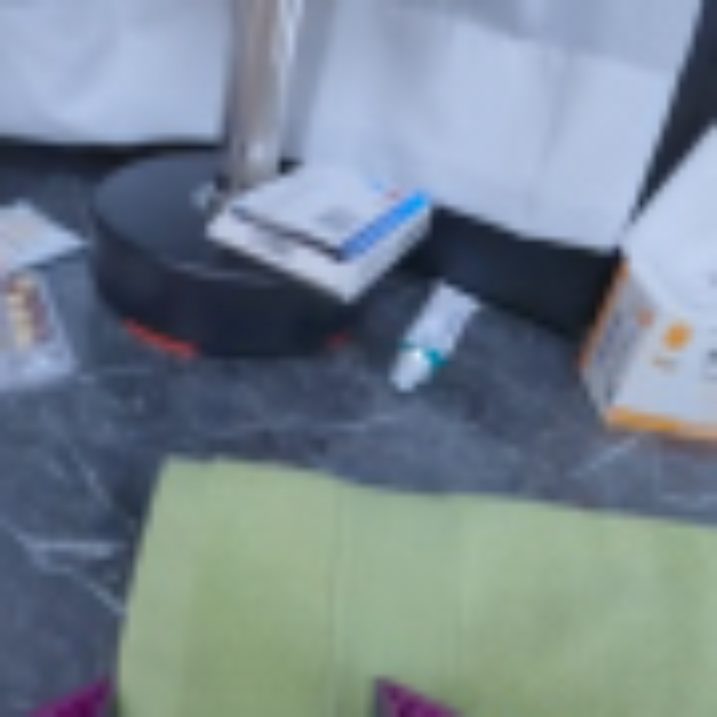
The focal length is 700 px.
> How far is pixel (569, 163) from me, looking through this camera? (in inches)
14.1 in, roughly.
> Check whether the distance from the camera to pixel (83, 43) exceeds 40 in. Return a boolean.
False
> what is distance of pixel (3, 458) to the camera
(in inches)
Pixel (3, 458) sits about 10.1 in away.
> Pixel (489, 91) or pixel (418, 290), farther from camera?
Pixel (418, 290) is further.
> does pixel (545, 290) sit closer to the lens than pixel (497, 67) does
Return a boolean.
False
